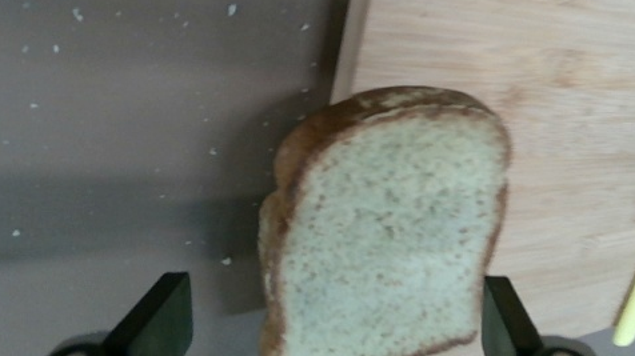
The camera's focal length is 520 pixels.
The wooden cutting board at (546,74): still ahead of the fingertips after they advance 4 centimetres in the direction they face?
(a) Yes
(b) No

a

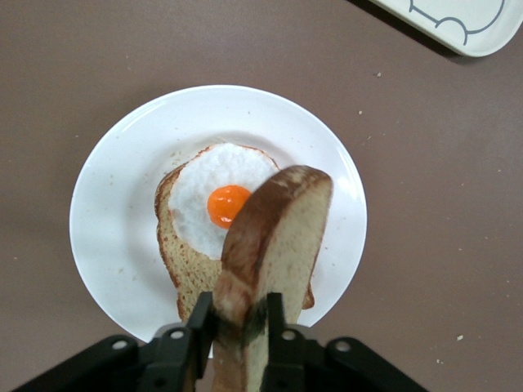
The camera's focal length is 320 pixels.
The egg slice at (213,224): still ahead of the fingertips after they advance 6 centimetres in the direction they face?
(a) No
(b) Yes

b

